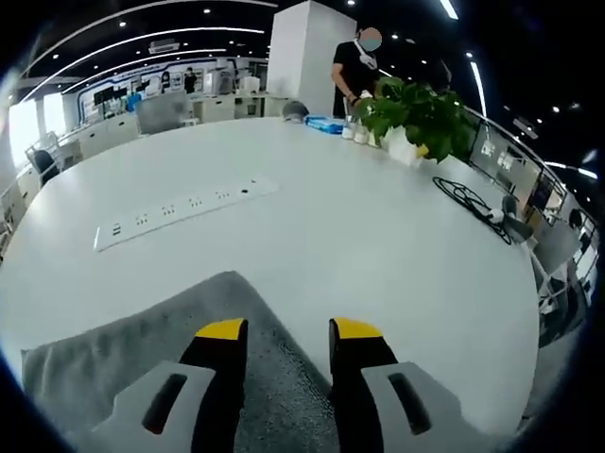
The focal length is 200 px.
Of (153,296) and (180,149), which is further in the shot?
(180,149)

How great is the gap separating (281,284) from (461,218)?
0.432m

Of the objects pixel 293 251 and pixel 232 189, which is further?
pixel 232 189

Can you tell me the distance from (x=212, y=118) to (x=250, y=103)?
2.263 m

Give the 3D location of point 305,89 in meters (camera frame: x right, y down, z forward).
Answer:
(0.141, -2.112, 2.475)

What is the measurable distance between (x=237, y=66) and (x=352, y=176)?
6.609 metres

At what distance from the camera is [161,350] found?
10.3 centimetres

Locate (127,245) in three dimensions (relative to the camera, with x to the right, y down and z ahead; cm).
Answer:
(-20.5, 2.0, 17.8)

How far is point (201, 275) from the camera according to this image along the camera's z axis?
17.1 cm

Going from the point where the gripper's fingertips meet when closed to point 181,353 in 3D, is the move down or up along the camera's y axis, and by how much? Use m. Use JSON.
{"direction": "down", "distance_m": 0.040}

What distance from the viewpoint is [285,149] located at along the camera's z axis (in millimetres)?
466

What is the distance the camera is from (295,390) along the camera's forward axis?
0.338 feet

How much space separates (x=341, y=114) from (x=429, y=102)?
3.865 ft

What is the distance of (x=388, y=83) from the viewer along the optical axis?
465 mm

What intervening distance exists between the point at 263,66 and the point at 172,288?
6.860 metres

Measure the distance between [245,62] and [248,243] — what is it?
679.9cm

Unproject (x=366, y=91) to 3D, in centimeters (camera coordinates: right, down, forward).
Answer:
(49.5, -98.2, 110.7)

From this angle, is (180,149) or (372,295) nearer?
(372,295)

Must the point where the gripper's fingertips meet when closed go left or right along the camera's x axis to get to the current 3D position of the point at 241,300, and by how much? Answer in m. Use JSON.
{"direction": "left", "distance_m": 0.044}

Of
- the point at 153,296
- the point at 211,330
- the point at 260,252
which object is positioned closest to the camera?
the point at 211,330

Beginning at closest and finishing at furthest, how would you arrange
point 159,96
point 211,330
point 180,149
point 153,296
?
point 211,330 < point 153,296 < point 180,149 < point 159,96

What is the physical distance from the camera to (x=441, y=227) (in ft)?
0.961

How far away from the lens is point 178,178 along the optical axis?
307mm

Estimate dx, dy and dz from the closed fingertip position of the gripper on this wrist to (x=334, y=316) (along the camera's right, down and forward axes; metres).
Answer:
(0.035, 0.024, 0.033)

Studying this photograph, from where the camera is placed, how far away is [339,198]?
1.013ft

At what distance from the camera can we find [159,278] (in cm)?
15.8

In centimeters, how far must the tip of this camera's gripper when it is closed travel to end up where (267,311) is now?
3.9
